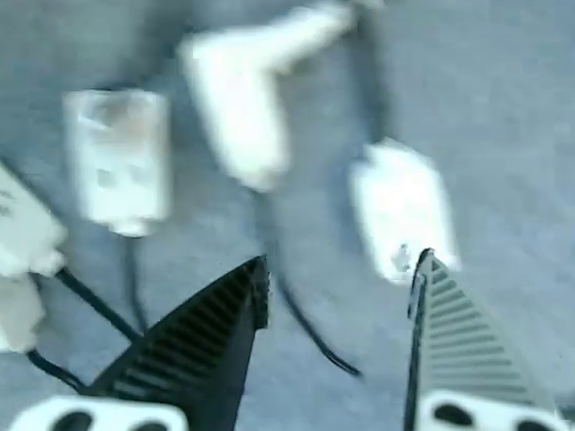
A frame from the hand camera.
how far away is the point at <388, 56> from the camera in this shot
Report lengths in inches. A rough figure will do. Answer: 7
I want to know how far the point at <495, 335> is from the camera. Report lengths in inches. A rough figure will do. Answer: 4
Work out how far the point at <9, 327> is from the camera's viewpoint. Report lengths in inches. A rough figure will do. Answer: 8
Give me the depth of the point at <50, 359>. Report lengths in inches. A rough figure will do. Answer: 10
